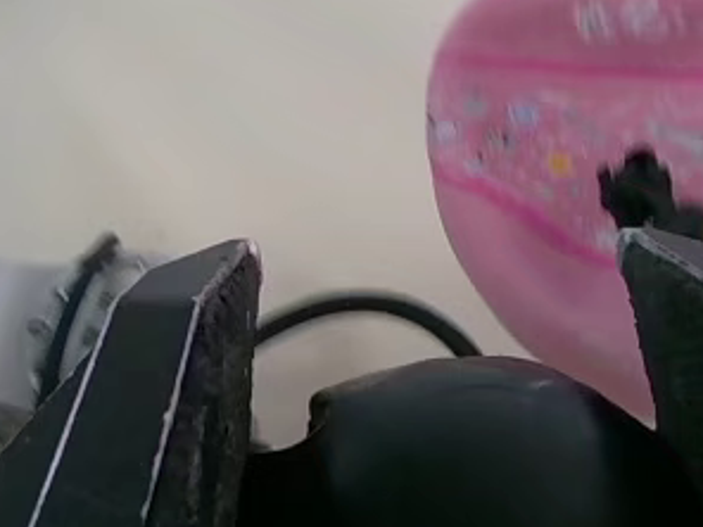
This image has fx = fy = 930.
> Pixel [165, 321] and pixel [632, 5]: which one is nearer to the camera? Reply in plain English.
The closer one is pixel [165, 321].
> Which of pixel [554, 43] or pixel [336, 509] is the shorter distance from the camera? Reply in plain English.
Pixel [336, 509], I think.
> For pixel [447, 200] and pixel [419, 414], which is farther from the camera? Reply in plain English.
The farther one is pixel [447, 200].
> From where this photo was taken, how far away is pixel [17, 316]? Reply in plain English.
About 26.3 centimetres.
